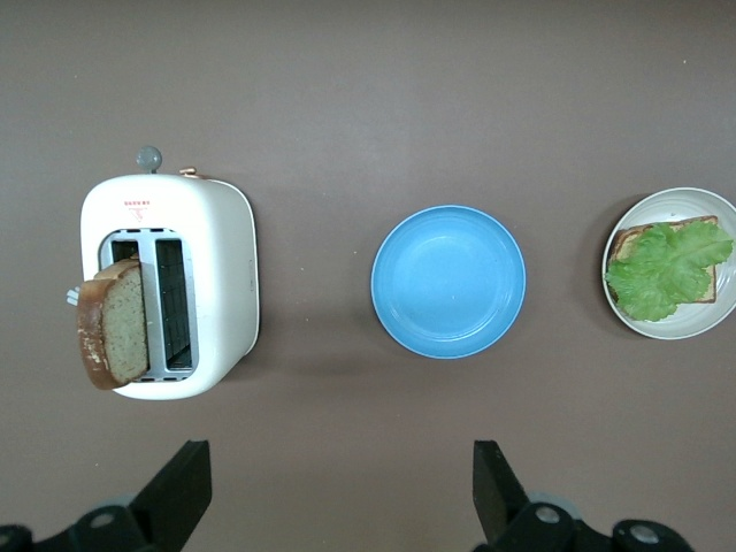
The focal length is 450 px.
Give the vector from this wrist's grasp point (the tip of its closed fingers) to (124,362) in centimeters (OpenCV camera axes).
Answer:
(-20.9, 1.1, 22.9)

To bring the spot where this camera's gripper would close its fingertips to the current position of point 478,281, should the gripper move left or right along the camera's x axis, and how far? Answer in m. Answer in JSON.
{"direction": "right", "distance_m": 0.151}

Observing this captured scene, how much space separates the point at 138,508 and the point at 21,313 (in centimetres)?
62.6

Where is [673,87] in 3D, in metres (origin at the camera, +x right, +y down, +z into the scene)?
(0.383, -0.245, 0.561)

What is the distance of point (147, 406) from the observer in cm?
61.1

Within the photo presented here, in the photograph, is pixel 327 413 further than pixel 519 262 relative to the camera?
Yes

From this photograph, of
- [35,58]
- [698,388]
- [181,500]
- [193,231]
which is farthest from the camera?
[698,388]

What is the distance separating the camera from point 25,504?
2.069ft

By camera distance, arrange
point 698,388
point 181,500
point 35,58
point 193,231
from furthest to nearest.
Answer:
point 698,388, point 35,58, point 193,231, point 181,500

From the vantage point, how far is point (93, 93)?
0.549m

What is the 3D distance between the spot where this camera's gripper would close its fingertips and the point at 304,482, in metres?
0.527

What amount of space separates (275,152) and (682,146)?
52.5 centimetres

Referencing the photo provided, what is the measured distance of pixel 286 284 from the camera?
58.9cm

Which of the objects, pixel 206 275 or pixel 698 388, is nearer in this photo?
pixel 206 275

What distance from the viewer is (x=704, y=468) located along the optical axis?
0.638 meters

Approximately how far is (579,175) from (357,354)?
37.5 centimetres

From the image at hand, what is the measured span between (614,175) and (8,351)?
2.755 ft

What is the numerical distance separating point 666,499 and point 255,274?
669 millimetres

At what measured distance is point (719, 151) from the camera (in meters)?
0.574

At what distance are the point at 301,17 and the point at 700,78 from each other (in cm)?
50.6

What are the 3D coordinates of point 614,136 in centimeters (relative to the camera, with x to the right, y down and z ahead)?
(31.2, -18.6, 56.9)

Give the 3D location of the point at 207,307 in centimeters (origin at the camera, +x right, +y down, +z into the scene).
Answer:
(-15.8, 2.6, 42.8)

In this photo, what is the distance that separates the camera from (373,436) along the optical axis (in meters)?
0.623

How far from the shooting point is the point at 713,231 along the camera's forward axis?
0.568 metres

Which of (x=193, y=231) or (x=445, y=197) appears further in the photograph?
(x=445, y=197)

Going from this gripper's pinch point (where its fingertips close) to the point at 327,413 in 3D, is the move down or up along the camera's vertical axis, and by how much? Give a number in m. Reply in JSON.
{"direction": "down", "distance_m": 0.122}

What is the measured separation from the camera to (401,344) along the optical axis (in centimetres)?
58.0
